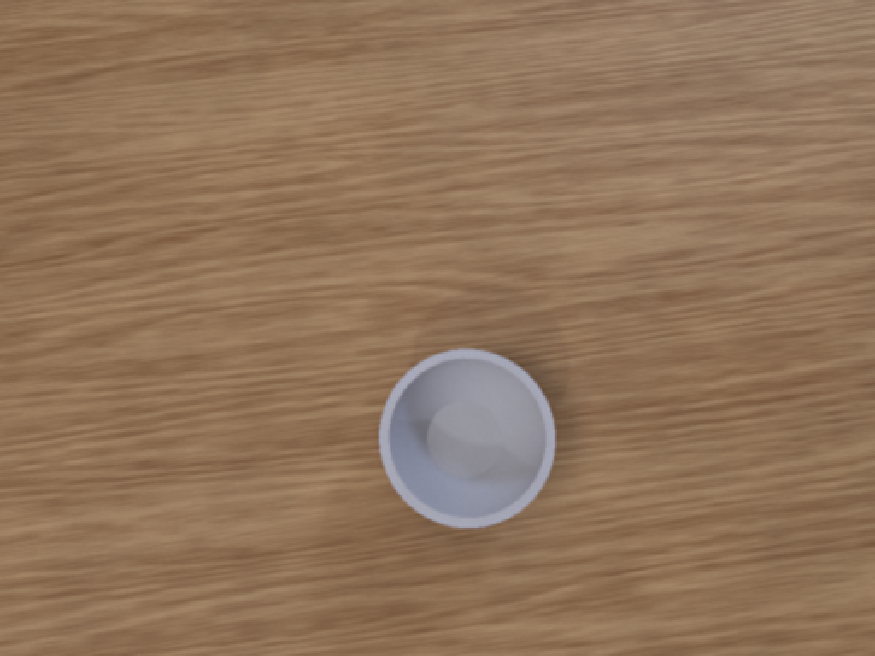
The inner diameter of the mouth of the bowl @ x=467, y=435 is 2.8 in.
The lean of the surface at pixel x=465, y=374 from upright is 31 degrees.
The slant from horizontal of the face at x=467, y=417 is 0 degrees.
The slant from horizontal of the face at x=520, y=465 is 57 degrees.
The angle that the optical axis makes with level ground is 76 degrees.
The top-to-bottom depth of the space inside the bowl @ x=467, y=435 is 1.1 in.
